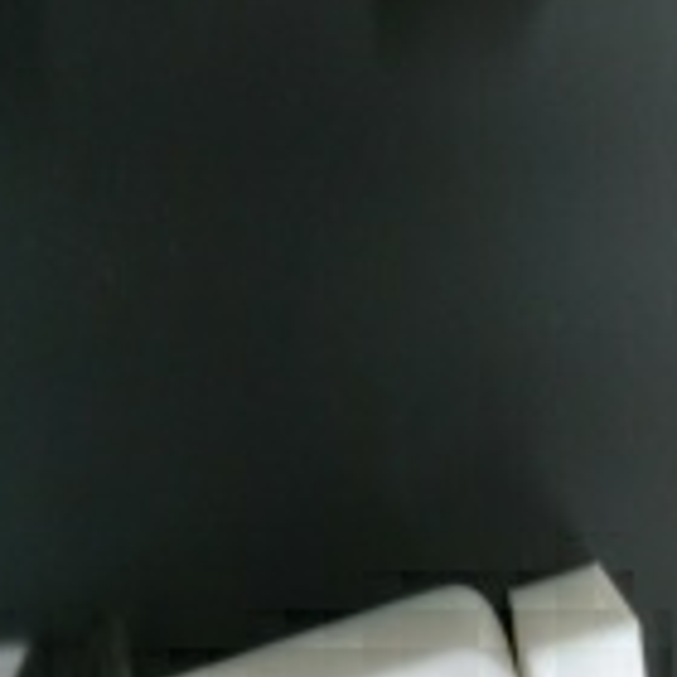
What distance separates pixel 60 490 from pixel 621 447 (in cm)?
12.5

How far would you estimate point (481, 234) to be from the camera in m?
0.17

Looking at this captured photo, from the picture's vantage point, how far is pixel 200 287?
17.5 centimetres

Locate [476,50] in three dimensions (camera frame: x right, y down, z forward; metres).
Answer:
(0.031, -0.036, 0.168)

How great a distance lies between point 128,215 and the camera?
0.18 meters

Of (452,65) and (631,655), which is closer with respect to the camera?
(631,655)

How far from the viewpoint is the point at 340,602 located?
6.80 inches

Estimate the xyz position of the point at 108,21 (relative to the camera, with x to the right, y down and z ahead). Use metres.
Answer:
(-0.051, -0.040, 0.176)

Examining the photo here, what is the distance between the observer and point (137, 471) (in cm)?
17.7

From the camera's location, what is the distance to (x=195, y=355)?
0.575ft

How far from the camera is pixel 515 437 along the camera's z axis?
168mm

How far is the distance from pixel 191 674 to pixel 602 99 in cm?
11.6

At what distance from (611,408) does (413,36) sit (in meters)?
0.06

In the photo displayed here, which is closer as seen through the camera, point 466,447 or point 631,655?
point 631,655

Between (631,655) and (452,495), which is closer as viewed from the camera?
(631,655)

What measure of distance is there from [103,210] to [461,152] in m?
0.08

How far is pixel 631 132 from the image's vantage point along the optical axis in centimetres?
16.4

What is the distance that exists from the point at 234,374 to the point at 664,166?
3.92 inches

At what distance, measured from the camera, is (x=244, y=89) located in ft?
0.57

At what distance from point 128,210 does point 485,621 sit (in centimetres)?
9.4

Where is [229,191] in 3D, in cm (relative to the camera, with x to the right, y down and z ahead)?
(-2.4, -1.9, 17.4)
